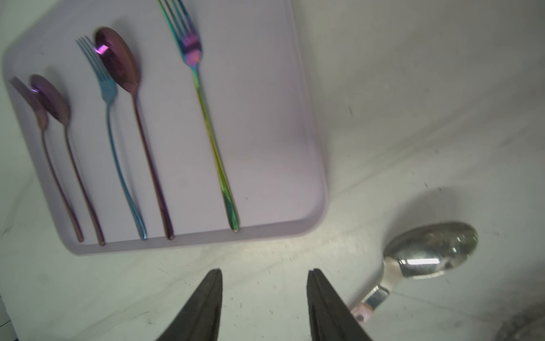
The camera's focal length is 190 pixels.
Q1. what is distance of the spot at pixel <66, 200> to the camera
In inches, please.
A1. 10.9 in

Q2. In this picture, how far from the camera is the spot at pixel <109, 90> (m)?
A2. 0.219 m

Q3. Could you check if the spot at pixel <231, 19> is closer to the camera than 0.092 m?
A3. nope

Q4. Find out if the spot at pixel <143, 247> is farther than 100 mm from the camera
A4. yep

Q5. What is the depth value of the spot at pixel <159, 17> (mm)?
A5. 187 mm

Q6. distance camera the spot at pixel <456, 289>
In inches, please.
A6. 5.9 in

